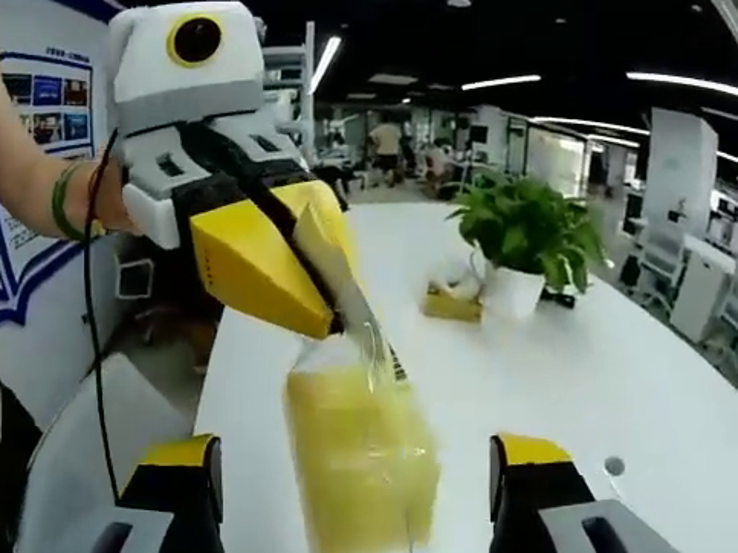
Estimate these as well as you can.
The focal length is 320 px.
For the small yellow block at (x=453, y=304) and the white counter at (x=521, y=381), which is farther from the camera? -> the small yellow block
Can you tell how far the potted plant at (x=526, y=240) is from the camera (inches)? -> approx. 22.6 inches
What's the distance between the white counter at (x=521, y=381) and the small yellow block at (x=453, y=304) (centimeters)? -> approx. 23.2 centimeters
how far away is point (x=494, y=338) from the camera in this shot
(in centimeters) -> approx. 63.8 centimeters
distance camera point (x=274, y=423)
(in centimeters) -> approx. 42.6 centimeters
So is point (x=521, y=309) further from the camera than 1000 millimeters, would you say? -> nope
